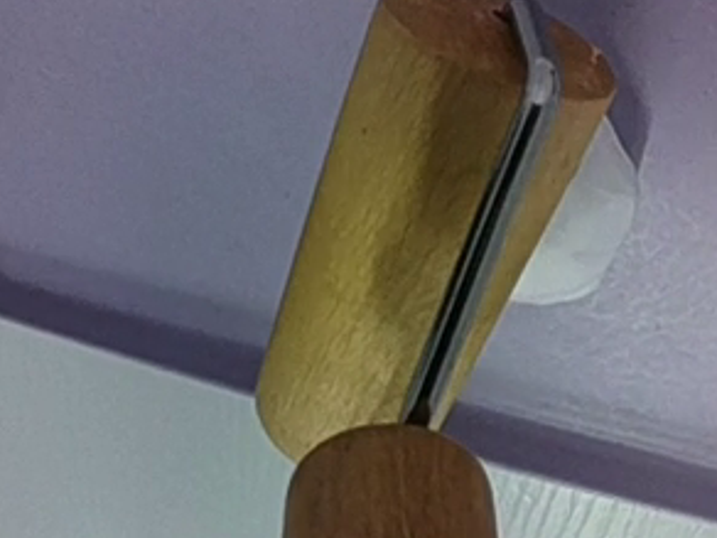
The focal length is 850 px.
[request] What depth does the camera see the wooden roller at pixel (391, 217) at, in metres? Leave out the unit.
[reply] 0.133
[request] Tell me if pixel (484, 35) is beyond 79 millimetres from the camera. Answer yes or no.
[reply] yes
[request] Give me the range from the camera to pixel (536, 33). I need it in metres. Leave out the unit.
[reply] 0.126
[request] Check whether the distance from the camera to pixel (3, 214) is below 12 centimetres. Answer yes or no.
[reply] no
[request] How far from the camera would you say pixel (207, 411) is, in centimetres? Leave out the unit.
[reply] 25.7
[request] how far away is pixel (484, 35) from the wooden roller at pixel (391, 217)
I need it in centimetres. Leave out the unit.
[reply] 3.2
